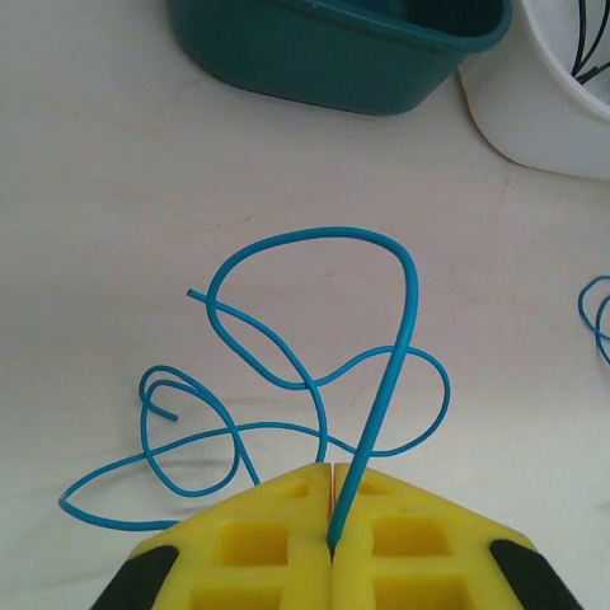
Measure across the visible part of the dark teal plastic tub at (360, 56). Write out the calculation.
Physical size ≈ 12.3 cm
Edge pixels: (191, 57), (465, 57)
Size in pixels = 465 - 191 = 274 px
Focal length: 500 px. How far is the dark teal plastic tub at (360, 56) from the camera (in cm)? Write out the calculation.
Depth = focal length × physical size / size in pixels = 500 × 12.3 / 274 = 22.4 cm
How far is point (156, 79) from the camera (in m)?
0.22
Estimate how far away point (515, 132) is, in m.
0.28
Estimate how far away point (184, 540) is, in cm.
6.5
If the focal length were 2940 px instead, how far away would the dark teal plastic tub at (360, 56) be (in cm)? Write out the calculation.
Depth = focal length × physical size / size in pixels = 2940 × 12.3 / 274 = 132.0 cm
